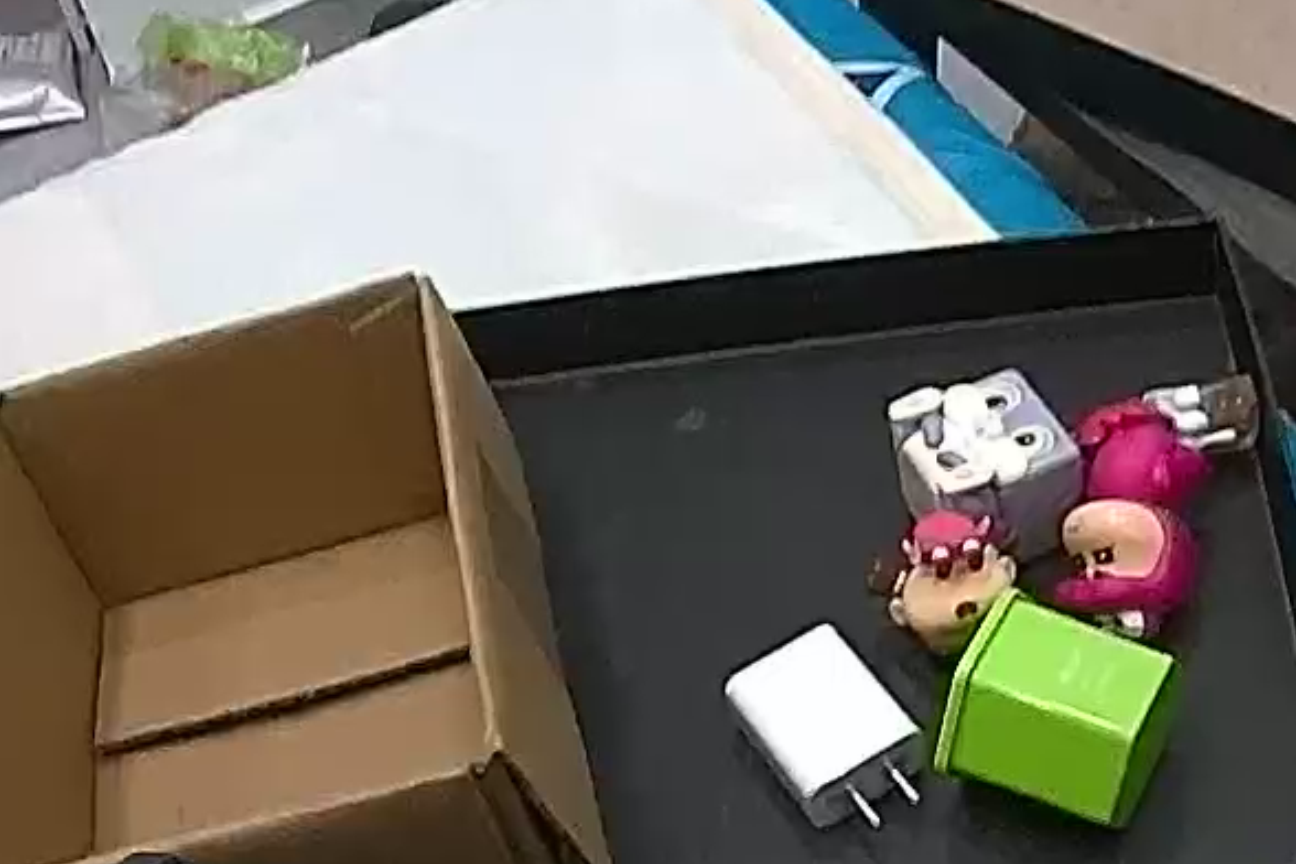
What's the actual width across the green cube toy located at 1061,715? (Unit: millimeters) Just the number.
56
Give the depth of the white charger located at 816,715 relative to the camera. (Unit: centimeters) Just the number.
44.9
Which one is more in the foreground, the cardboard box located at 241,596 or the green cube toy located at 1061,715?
green cube toy
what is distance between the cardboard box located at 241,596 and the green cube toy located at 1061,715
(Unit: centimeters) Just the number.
28.3
